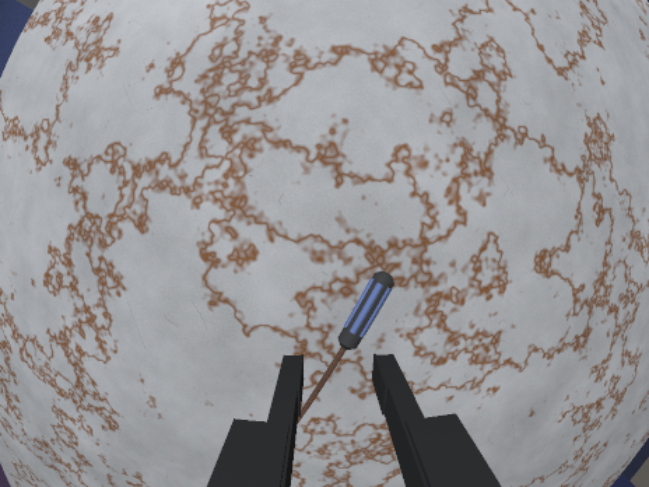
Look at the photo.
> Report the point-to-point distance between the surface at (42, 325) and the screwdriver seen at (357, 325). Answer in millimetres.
221 mm
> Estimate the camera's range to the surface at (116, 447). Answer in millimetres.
161 mm
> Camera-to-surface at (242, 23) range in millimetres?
126 mm
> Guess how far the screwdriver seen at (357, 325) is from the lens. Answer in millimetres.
135 mm
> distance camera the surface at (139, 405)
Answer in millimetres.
154 mm
